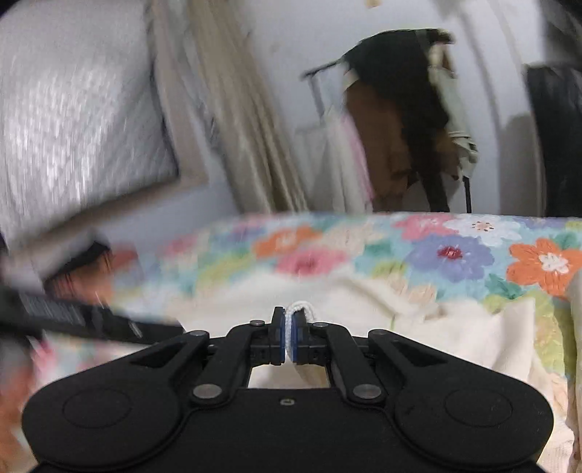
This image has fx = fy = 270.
Of the bedspread located at column 447, row 251 and the cloth located at column 484, row 338, the one nearer the lens is the cloth.
Relative to the camera, the point at column 410, row 187 sits at a depth of thirty-four inches.
The 3D distance between the bedspread located at column 447, row 251 and the cloth located at column 484, row 338 comes to nine inches.
The camera's distance to the point at column 149, row 362 comes out to three inches.
The point at column 164, row 56 lies at a distance from the point at column 410, row 187 of about sixty-two inches.
The distance between the lens and the point at column 412, row 225 is twenty-two inches.
The camera depth at the point at column 164, row 56 is forty-eight inches.
From where the picture was taken, the point at column 85, row 171 is about thirty-six inches away.
